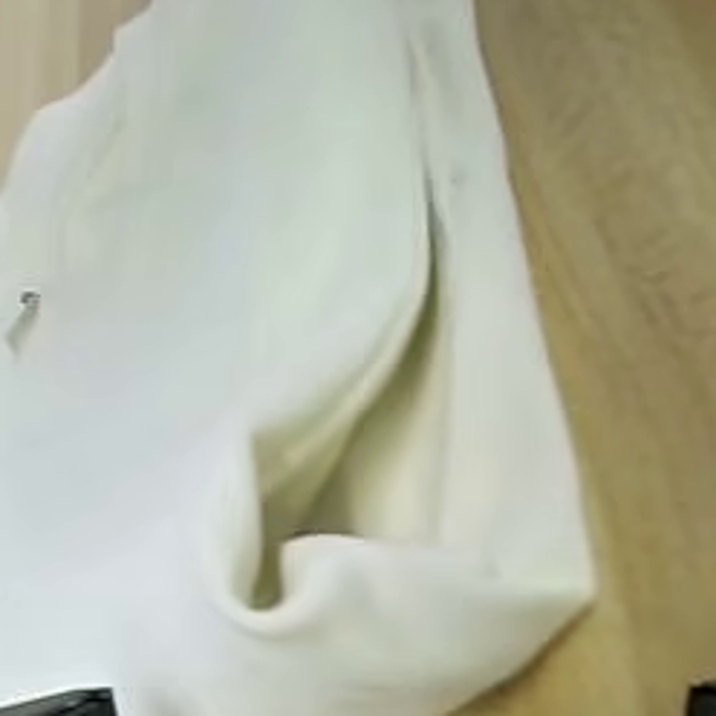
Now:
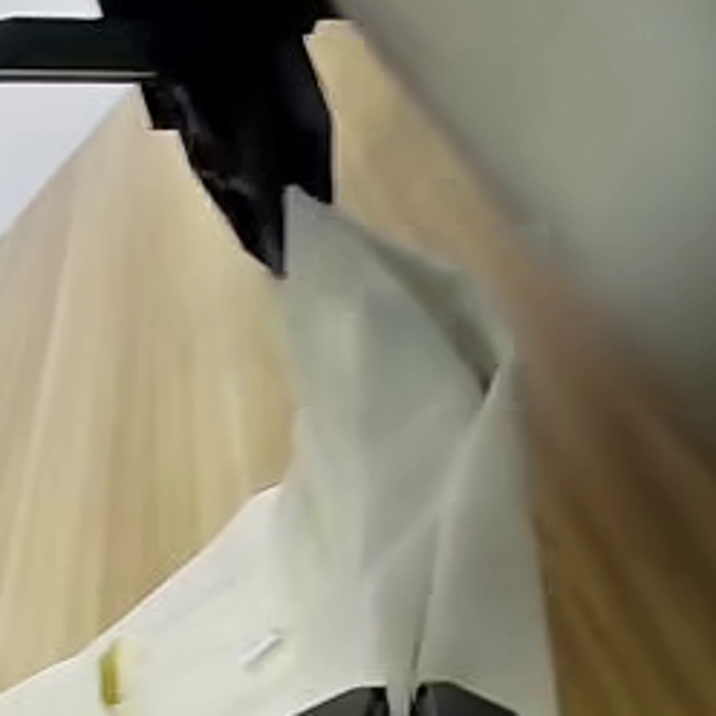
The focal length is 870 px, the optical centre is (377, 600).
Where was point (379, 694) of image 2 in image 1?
on the gripper
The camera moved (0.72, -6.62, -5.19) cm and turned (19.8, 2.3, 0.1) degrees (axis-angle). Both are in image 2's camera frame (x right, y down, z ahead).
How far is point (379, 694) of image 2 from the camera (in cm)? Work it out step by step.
In image 1: it moves with the camera, so can't triangulate
Depth ≈ 9.3 cm
